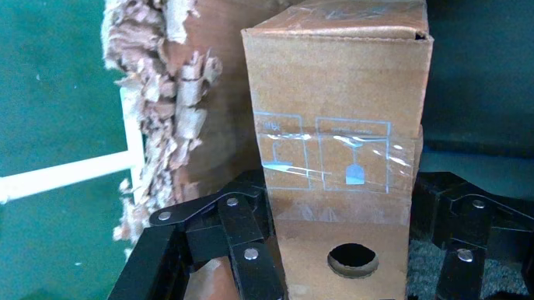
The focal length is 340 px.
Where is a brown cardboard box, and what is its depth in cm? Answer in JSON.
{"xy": [337, 54], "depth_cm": 10.2}
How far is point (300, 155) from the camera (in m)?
0.123
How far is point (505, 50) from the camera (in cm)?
26.8
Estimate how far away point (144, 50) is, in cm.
10.8
